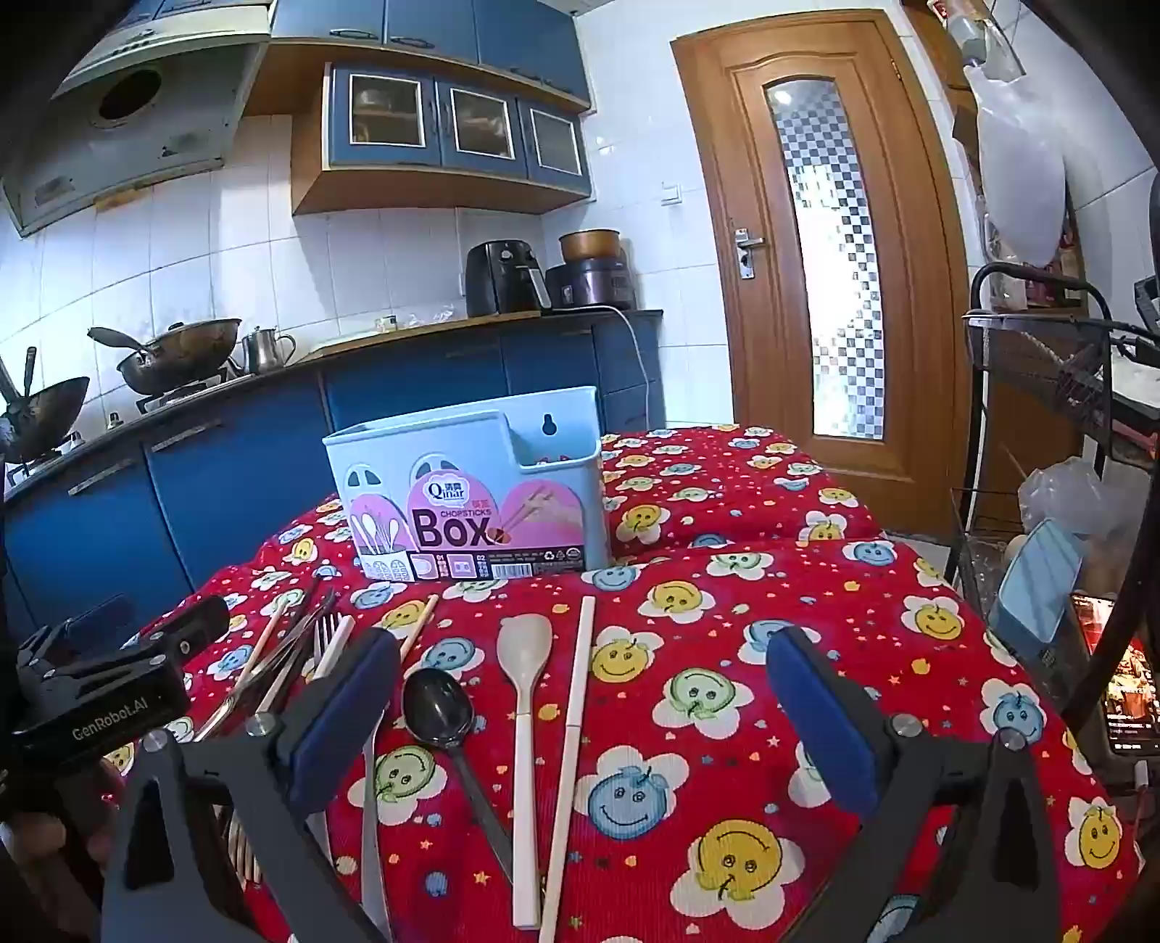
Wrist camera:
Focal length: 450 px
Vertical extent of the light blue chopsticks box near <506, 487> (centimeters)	10.3
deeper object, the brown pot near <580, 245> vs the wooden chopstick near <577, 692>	brown pot
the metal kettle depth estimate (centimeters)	91.2
